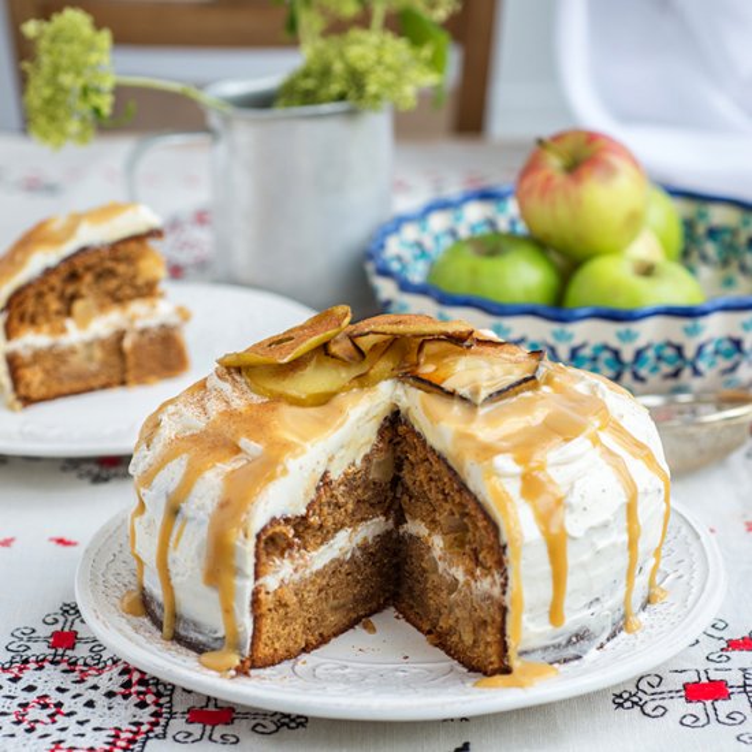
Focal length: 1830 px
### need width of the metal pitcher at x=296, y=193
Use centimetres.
roughly 15 cm

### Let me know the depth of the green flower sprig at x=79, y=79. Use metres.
Approximately 0.98 m.

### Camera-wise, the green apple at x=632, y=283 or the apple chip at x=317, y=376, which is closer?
That's the apple chip.

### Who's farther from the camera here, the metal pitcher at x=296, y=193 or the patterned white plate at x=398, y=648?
The metal pitcher sits farther back.

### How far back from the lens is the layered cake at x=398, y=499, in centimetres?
It's roughly 79 cm from the lens.

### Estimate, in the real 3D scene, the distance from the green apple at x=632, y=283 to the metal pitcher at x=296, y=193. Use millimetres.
About 213 mm, straight-line.

